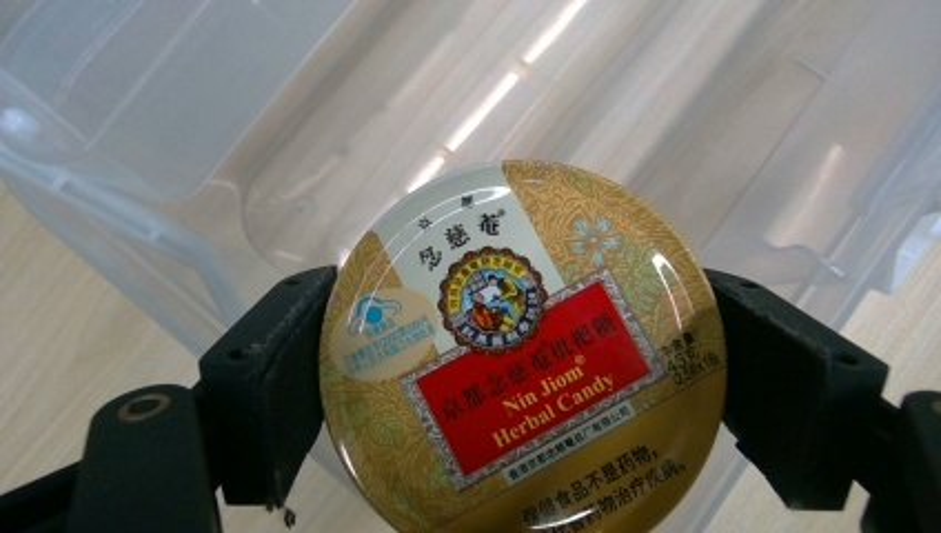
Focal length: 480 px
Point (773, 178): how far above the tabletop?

roughly 0.000 m

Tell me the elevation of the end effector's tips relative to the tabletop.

roughly 0.090 m

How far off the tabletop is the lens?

roughly 0.204 m

